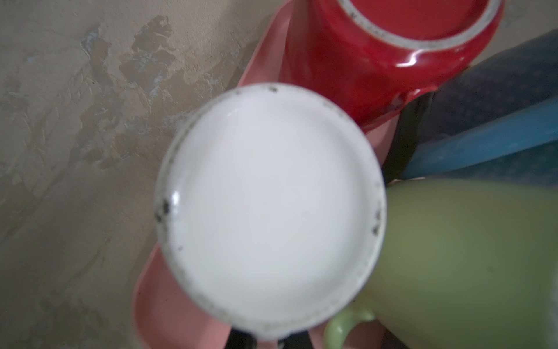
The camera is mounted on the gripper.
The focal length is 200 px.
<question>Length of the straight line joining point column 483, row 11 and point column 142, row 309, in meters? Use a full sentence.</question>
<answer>The direct distance between point column 483, row 11 and point column 142, row 309 works out to 0.222 meters.</answer>
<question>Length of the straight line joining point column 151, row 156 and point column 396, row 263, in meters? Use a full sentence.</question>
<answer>The direct distance between point column 151, row 156 and point column 396, row 263 works out to 0.165 meters.</answer>
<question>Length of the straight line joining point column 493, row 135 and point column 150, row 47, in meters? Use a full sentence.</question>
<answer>The direct distance between point column 493, row 135 and point column 150, row 47 works out to 0.225 meters.</answer>
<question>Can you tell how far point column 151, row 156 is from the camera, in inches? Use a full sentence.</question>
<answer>The camera sees point column 151, row 156 at a depth of 5.9 inches.</answer>
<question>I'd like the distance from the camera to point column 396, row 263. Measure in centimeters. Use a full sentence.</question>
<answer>The depth of point column 396, row 263 is 8.0 centimeters.</answer>
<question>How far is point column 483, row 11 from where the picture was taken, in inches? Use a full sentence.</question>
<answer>From where the picture was taken, point column 483, row 11 is about 2.9 inches away.</answer>
